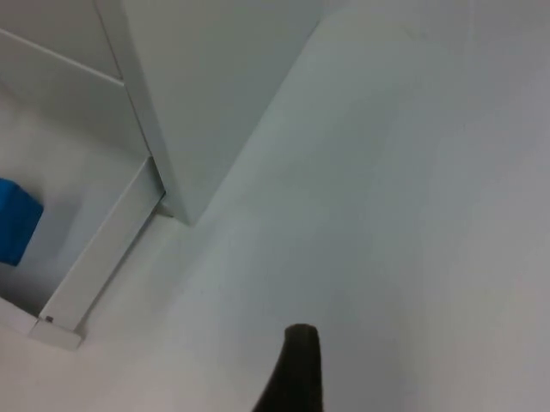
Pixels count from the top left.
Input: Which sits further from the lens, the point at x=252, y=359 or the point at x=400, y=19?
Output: The point at x=400, y=19
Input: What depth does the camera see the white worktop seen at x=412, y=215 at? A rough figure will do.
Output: Roughly 43 centimeters
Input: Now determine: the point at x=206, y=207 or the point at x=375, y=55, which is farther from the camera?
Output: The point at x=375, y=55
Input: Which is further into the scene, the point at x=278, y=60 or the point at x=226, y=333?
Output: The point at x=278, y=60
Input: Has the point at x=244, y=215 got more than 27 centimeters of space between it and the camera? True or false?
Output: True
